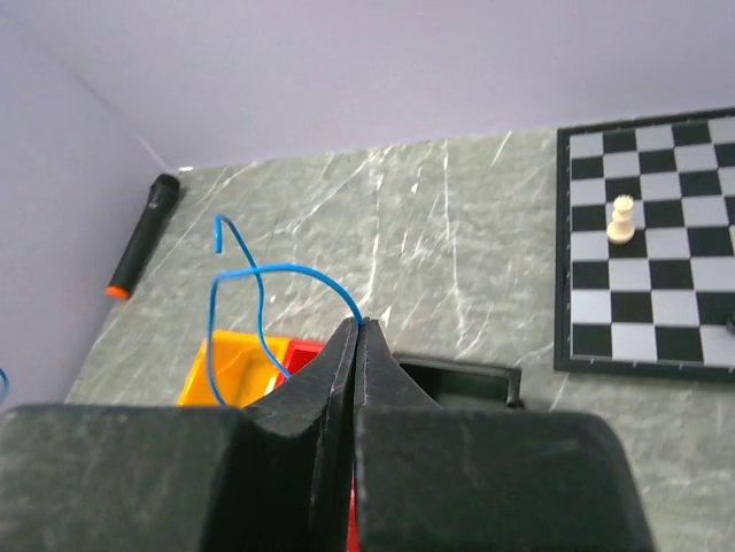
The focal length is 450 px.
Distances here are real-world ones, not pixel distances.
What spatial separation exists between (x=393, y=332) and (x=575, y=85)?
0.37 m

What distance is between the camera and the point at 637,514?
0.097 feet

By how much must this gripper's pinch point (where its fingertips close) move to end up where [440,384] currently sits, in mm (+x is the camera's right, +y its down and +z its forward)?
(71, 94, 310)

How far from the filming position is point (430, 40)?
535 mm

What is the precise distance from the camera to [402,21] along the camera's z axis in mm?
522

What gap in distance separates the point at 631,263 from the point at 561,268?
0.07 metres

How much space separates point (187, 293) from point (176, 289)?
2.9 cm

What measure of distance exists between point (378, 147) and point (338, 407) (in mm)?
665

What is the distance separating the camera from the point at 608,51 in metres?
0.49

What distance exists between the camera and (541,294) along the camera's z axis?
492mm

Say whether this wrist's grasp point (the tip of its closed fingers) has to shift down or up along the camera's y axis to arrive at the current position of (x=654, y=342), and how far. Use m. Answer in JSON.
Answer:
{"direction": "down", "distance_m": 0.044}

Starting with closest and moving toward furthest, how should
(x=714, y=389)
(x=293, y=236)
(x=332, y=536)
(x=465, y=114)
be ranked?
(x=332, y=536), (x=714, y=389), (x=465, y=114), (x=293, y=236)

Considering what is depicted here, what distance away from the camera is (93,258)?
0.77 metres

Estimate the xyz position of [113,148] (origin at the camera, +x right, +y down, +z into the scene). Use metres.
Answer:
(-0.472, -0.224, 0.802)

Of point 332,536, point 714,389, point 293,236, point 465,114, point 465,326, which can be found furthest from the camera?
point 293,236

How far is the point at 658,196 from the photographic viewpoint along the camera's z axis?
1.559 feet

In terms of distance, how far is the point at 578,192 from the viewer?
1.682 ft

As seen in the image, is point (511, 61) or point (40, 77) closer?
point (511, 61)

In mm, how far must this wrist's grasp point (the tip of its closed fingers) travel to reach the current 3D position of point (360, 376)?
53

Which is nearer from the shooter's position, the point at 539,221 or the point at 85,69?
the point at 539,221

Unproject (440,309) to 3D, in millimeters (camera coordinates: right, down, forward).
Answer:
(75, 42, 528)

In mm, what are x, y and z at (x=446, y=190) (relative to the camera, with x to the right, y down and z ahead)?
(95, -113, 614)

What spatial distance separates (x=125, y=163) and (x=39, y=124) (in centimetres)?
14.8

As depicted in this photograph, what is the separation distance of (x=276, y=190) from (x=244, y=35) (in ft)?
0.78

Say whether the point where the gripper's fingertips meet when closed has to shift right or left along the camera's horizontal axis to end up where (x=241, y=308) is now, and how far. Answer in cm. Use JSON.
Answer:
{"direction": "left", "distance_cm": 18.7}

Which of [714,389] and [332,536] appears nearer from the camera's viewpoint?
[332,536]

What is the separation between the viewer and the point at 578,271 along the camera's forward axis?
1.533 feet
